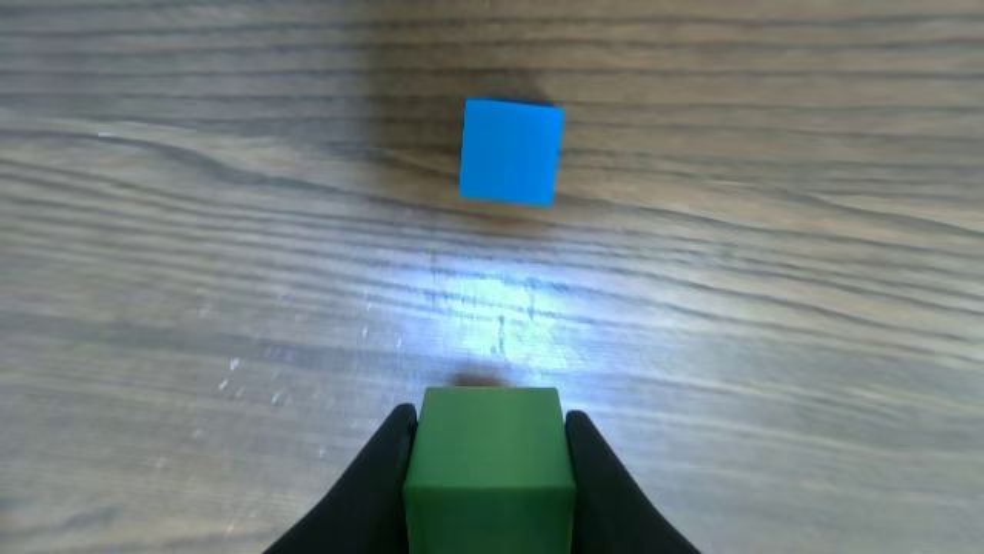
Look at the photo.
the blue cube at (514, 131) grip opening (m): 0.025
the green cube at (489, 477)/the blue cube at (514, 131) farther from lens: blue cube
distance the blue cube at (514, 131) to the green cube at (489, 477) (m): 0.090
